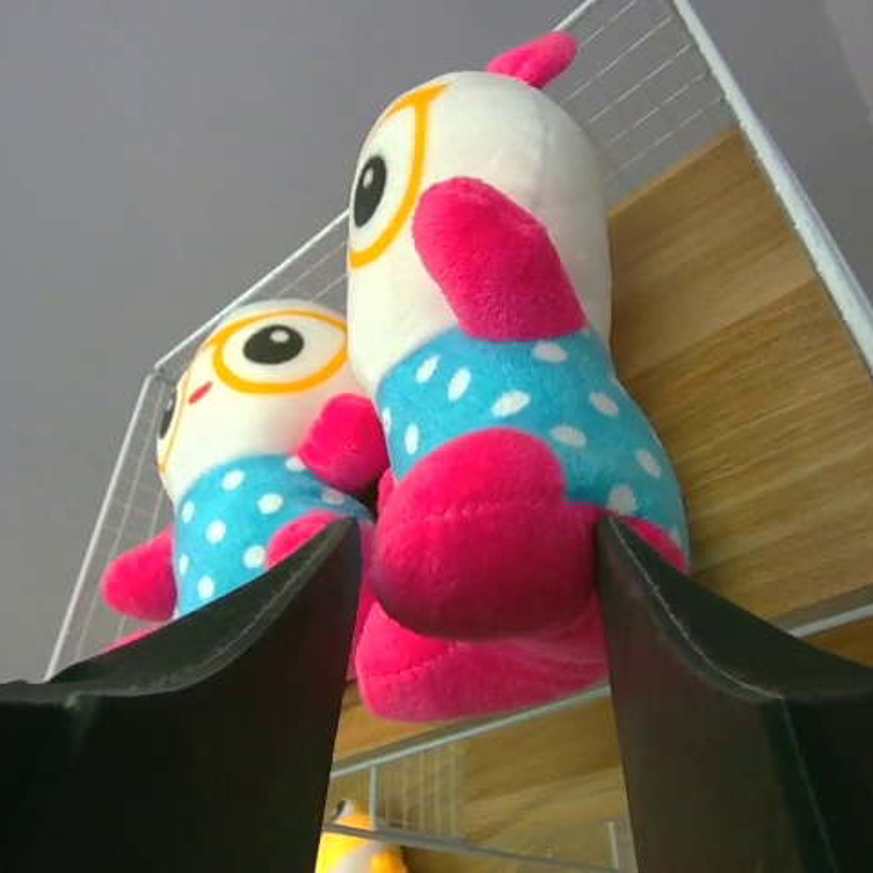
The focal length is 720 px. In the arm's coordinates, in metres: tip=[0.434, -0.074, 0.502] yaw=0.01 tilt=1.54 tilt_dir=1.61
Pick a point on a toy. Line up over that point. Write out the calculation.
Toy: pixel (270, 428)
Where the gripper would land: (477, 534)
Error right in the image ≈ -0.105 m
Error up in the image ≈ 0.085 m
Image right, in the arm's axes = (cos(yaw), sin(yaw)) = (cos(0.01), sin(0.01)) = (1.000, 0.010)
Image up, in the arm's axes = (-sin(yaw), cos(yaw)) = (-0.010, 1.000)
Move = error right × image right + error up × image up = -0.105 × (1.000, 0.010) + 0.085 × (-0.010, 1.000) = (-0.106, 0.084) m
Target = tip + move = (0.434, -0.074) + (-0.106, 0.084) = (0.328, 0.010) m
Length of the move = √((-0.106)² + 0.084²) = 0.135 m
Lined up before moving (within 0.02 m)? 0.135 ≥ 0.02, so no
